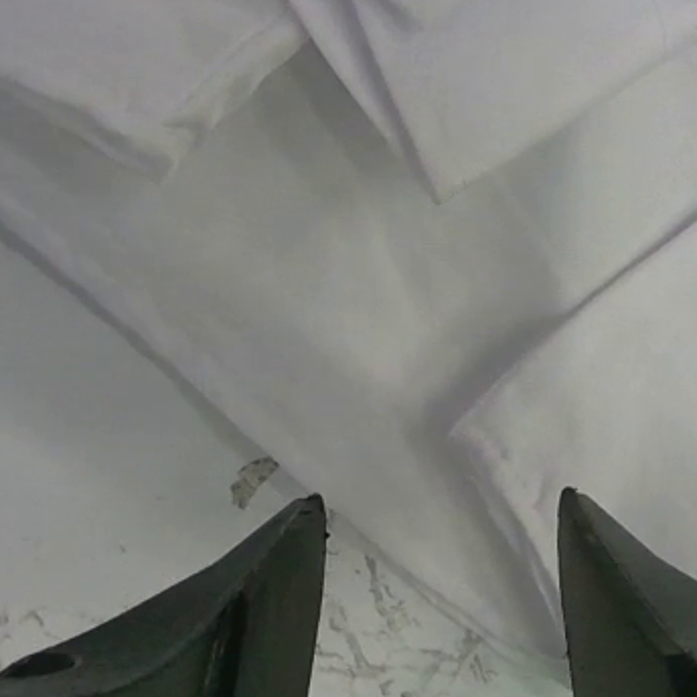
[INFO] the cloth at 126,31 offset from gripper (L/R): Left 0.048m.
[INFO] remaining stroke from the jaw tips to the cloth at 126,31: 0.042m.
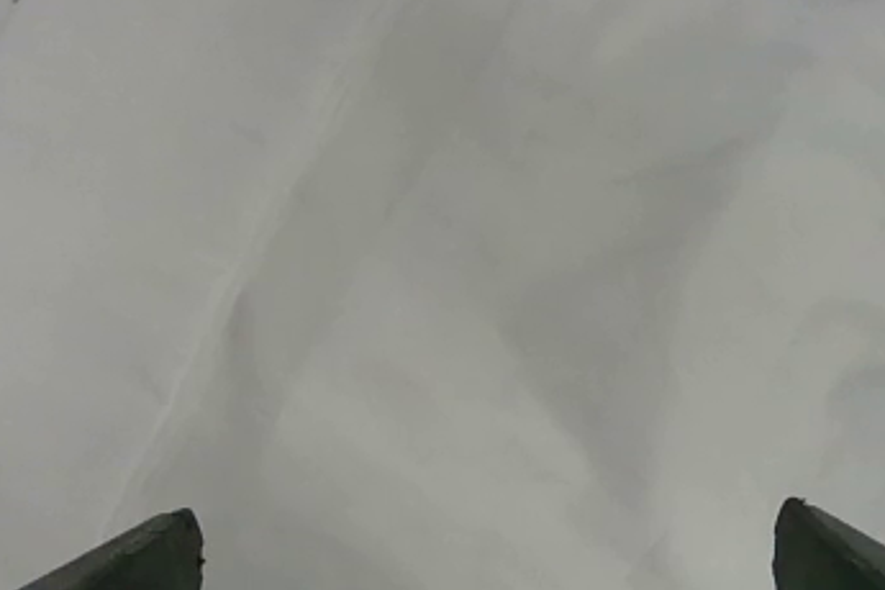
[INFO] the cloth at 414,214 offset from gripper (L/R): Left 0.021m.
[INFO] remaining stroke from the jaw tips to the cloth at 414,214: 0.151m.
